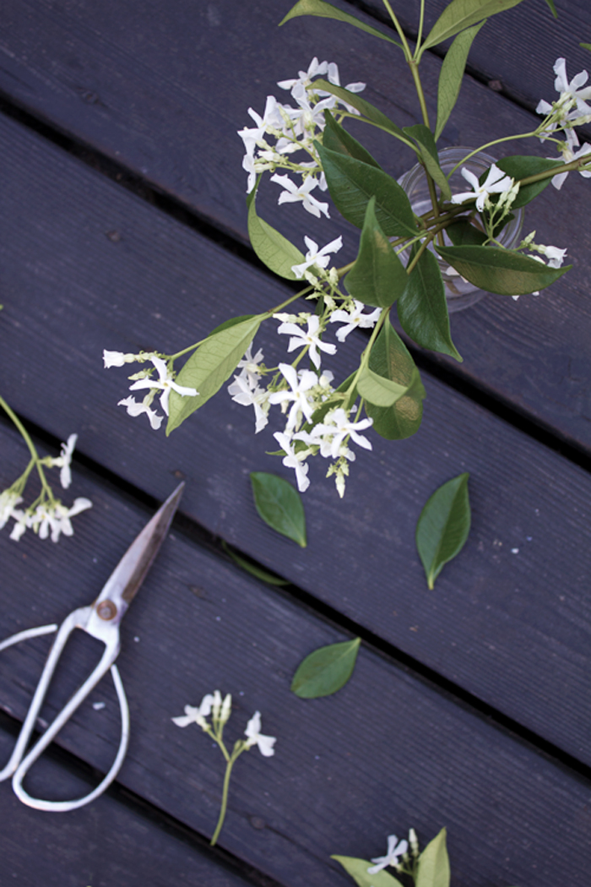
How wide must the gripper open to fit around the single jasmine floret at pixel (163,383)?
1. 0.8 inches
2. 2.3 inches
3. 3.9 inches
4. 1.4 inches
1.
Hey, how wide's the metal scissor blade?
0.6 inches
How wide is the clear glass jar from the gripper's point of view?
1. 1.4 inches
2. 2.5 inches
2.
Measure the single jasmine floret at pixel (163,383) to the clear glass jar at pixel (458,187), straight line.
1. 15.8 inches
2. 28.2 inches
3. 8.8 inches
3.
longest dimension the metal scissor blade
1. 3.6 inches
2. 6.9 inches
3. 25.5 inches
4. 13.2 inches
1.
Which one is more distant from the lens: the clear glass jar or the single jasmine floret at pixel (163,383)?
1. the clear glass jar
2. the single jasmine floret
1.
